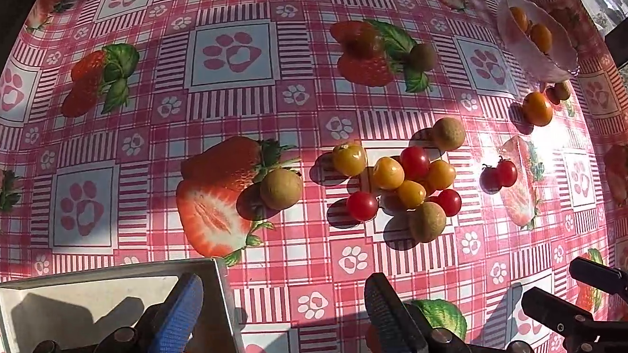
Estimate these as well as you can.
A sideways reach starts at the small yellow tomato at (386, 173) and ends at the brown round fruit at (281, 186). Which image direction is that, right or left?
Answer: Left.
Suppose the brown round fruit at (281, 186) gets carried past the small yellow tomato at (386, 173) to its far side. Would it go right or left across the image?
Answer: Right.
